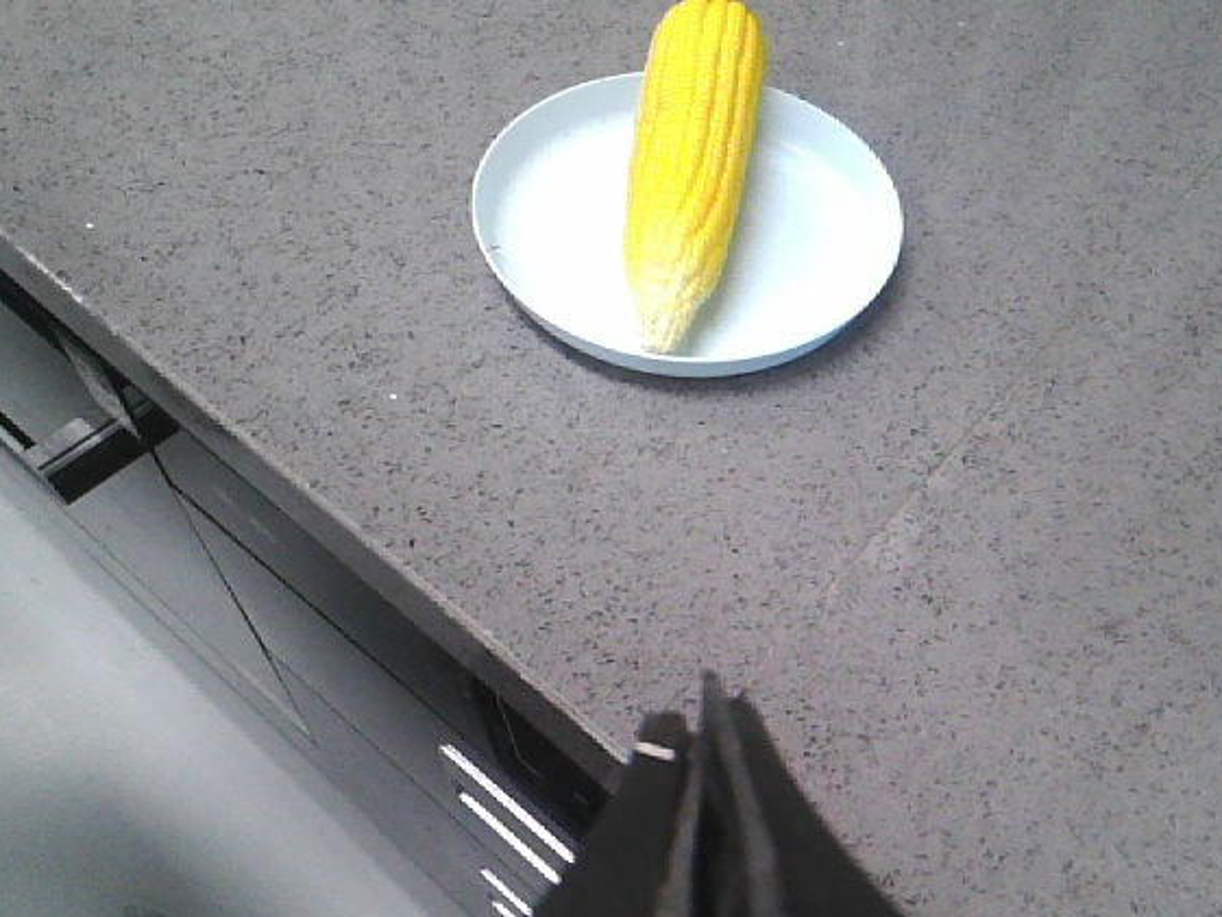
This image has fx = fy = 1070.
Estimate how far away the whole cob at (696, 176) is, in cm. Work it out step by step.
Actual size ≈ 4.9 cm
Edge pixels: (627, 165), (746, 185)
Size in the image = √((746 - 627)² + (185 - 165)²) = 121 px
Depth = focal length × actual size / size in the image = 1070 × 4.9 / 121 = 43.3 cm
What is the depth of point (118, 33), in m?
0.531
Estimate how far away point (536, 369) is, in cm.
42.8
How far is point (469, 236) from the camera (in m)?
0.469
